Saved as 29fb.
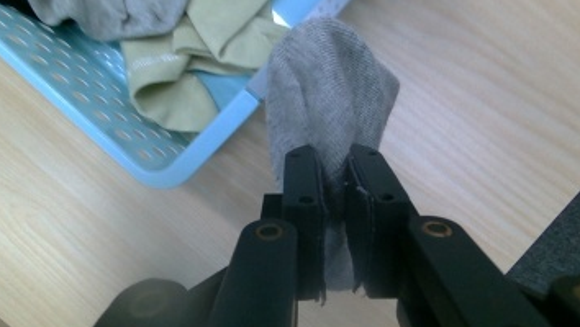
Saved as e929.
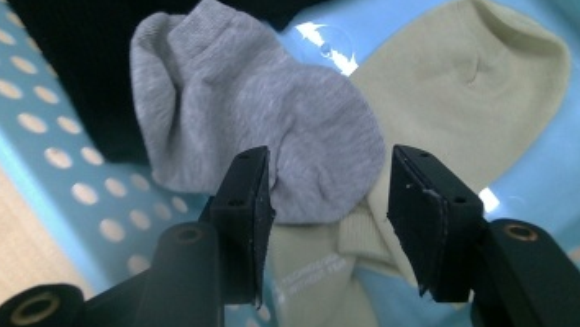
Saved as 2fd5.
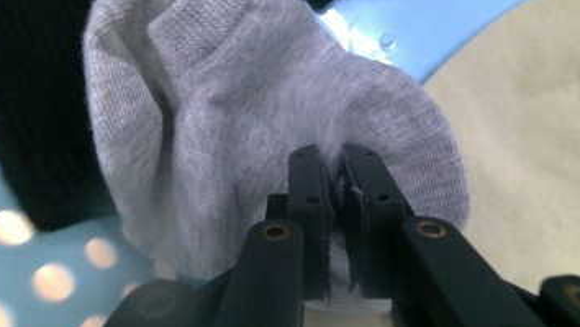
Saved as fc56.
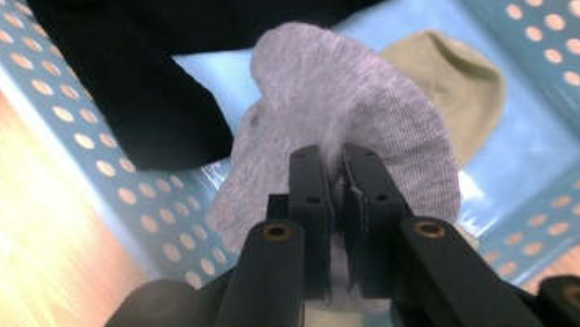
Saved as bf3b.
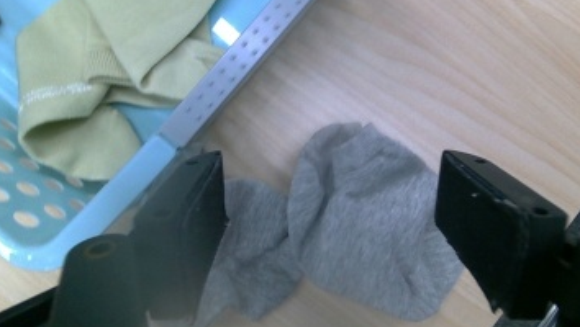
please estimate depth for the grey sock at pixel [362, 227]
0.191 m
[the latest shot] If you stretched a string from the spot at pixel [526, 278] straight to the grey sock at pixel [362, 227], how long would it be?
0.124 m
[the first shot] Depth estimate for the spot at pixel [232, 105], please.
0.164 m
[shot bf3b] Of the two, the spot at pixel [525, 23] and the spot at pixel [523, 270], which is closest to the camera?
the spot at pixel [523, 270]
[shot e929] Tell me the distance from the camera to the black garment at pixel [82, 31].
0.159 m
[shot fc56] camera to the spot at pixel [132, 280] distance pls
0.228 m
